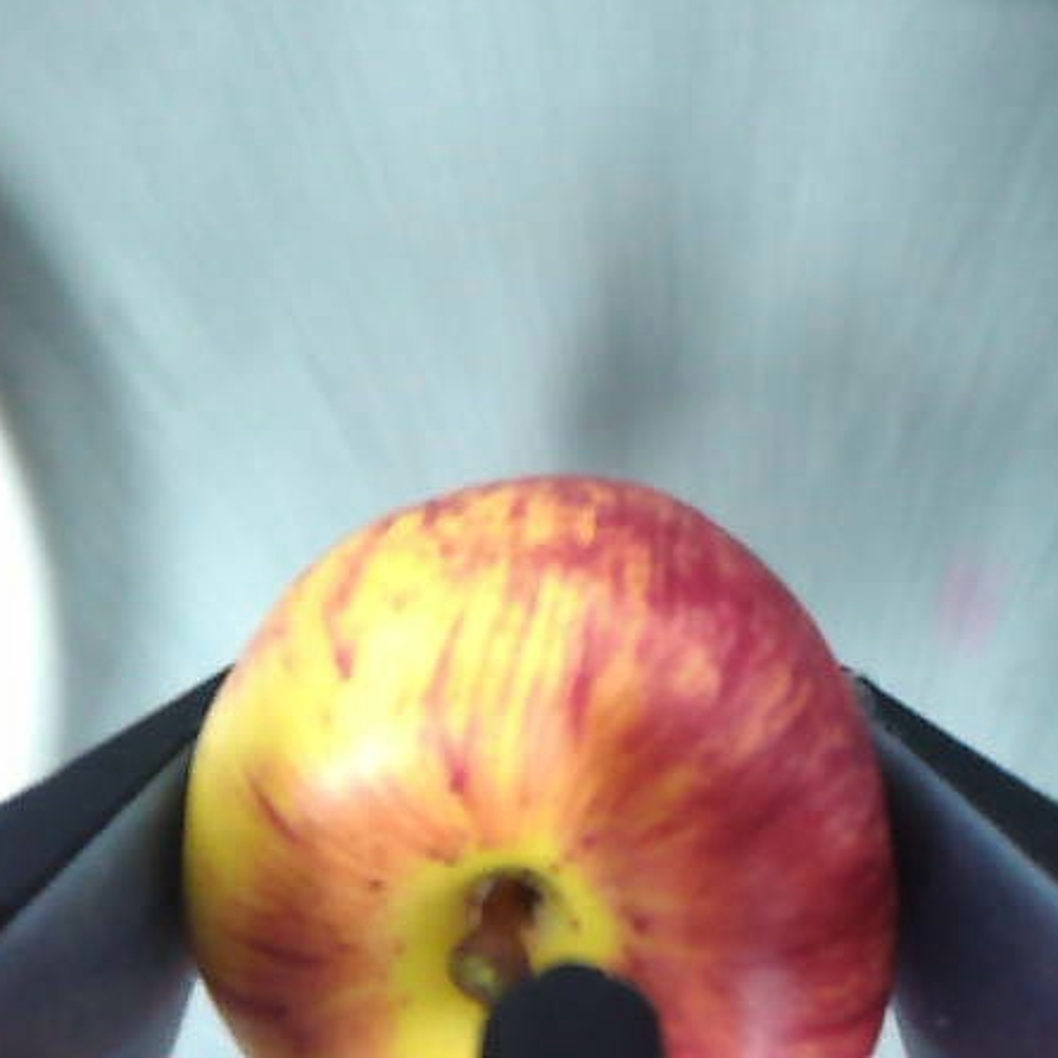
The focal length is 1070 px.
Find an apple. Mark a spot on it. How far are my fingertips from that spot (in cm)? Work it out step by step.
Where the fingertips would meet: pixel (557, 690), depth ≈ 13.4 cm
Apple: pixel (536, 731), depth ≈ 8.4 cm
Ahead = object depth - fingertip depth = 8.4 - 13.4 = -5.0 cm
Right of the fingertips ≈ -0.2 cm
Down from the fingertips ≈ -0.7 cm
Total distance = √(ahead² + right² + down²) = √((-5.0)² + (-0.2)² + (-0.7)²) = 5.1 cm
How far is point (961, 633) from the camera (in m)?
0.203
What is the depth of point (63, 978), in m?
0.084
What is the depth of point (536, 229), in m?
0.210
